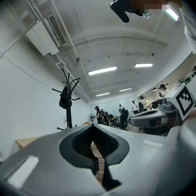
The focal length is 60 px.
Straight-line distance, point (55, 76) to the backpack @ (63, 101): 1.84 m.
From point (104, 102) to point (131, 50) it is 4.36 m.
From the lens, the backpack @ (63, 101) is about 0.58 m away.
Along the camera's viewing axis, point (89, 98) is 4.89 m out.
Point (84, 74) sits 3.24 m from the camera.
